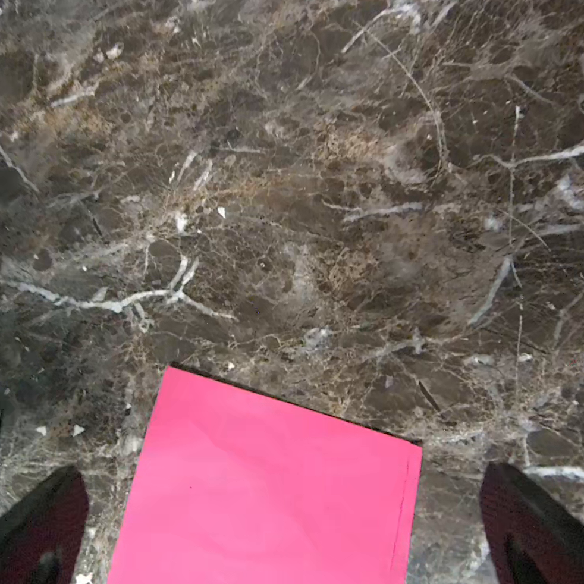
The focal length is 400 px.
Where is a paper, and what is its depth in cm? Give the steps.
Position in the image: (270, 508)
Endpoints: (133, 482), (407, 555)
Apparent size = sqrt((407 - 133)^2 + (555 - 482)^2) = 284 px
Physical size: about 16.0 cm
Depth = focal length * physical size / apparent size = 400 * 16.0 / 284 = 22.5 cm
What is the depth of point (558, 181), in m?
0.23
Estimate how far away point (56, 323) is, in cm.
28.8
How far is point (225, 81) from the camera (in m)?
0.30
